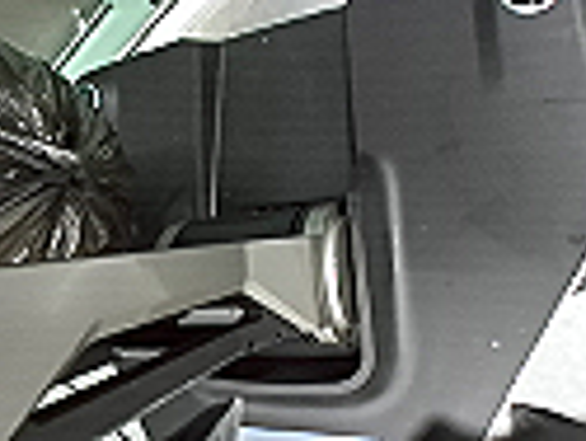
What's the distance to the surface at (532,194) from the camera position? Reply in plain English. Answer: Looking through the camera, the surface at (532,194) is about 36.1 centimeters away.
What's the distance to the surface at (349,213) from the camera position? Reply in plain English. Answer: Looking through the camera, the surface at (349,213) is about 37.6 centimeters away.
What's the distance to the surface at (35,368) from the camera position? Reply in plain English. Answer: Looking through the camera, the surface at (35,368) is about 15.8 centimeters away.
What's the distance to the surface at (578,157) from the camera position? Reply in plain English. Answer: Looking through the camera, the surface at (578,157) is about 35.1 centimeters away.
What's the distance to the surface at (180,363) from the camera position? Reply in plain English. Answer: Looking through the camera, the surface at (180,363) is about 22.0 centimeters away.
